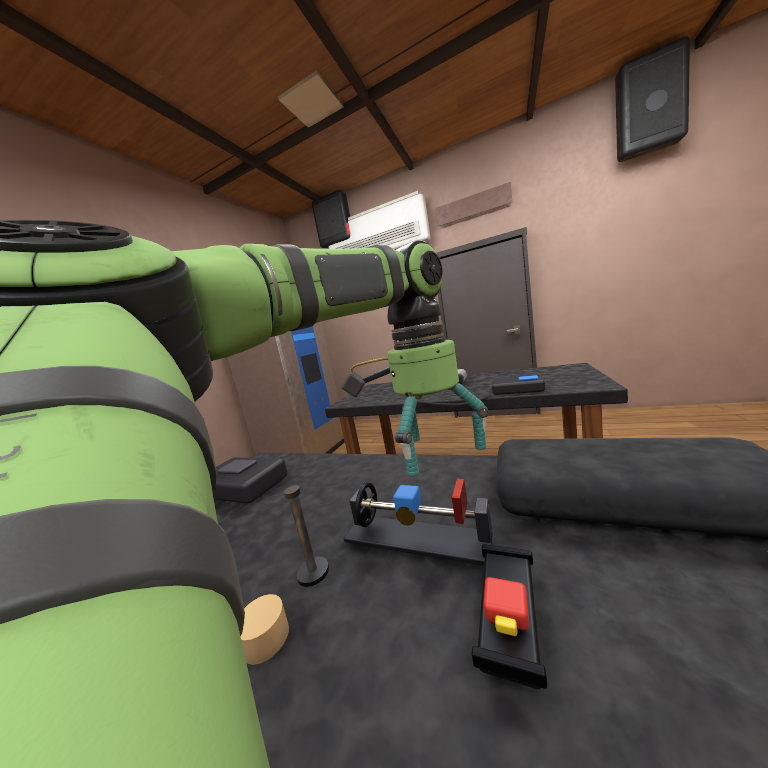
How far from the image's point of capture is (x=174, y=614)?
0.042m

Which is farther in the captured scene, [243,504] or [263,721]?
[243,504]

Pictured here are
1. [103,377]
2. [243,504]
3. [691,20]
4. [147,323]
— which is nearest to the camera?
[103,377]

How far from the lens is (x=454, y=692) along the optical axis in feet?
1.257

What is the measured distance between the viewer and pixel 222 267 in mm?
166

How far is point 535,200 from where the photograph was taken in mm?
2938

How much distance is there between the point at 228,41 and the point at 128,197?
150.6cm

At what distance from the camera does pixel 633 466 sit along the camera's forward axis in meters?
0.615

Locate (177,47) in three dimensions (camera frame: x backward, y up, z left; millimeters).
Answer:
(-1673, 1998, 1226)

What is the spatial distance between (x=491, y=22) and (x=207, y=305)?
295.6 cm

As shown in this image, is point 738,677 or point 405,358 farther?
point 738,677

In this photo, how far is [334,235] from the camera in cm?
363.6

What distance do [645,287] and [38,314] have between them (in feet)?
12.809

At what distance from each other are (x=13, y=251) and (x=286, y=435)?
3.060 meters

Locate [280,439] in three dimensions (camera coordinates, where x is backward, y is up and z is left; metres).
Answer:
(-3.014, -0.594, 1.107)

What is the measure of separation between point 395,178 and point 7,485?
418.7cm

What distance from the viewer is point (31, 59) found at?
159.9 centimetres

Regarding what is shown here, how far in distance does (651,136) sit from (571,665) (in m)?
3.743

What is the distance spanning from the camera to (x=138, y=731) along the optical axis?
0.102 ft

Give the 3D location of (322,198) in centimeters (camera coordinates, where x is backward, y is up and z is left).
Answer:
(-359.2, 236.5, 78.4)

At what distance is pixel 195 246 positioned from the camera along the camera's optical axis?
2.894 m

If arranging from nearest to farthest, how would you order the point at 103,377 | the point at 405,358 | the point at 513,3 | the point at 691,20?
the point at 103,377, the point at 405,358, the point at 513,3, the point at 691,20

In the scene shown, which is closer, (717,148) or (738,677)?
(738,677)
